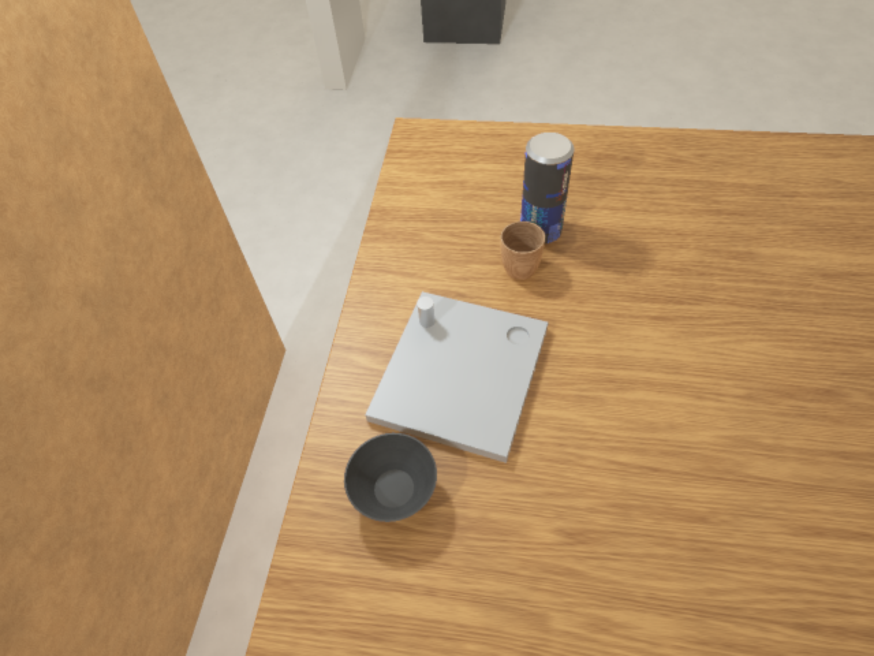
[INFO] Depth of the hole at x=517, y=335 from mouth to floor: 5 millimetres
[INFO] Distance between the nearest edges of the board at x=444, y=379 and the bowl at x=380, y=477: 25 millimetres
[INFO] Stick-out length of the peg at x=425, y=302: 34 millimetres
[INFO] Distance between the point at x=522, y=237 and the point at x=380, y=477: 333 millimetres
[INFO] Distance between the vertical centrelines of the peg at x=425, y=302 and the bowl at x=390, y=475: 195 millimetres
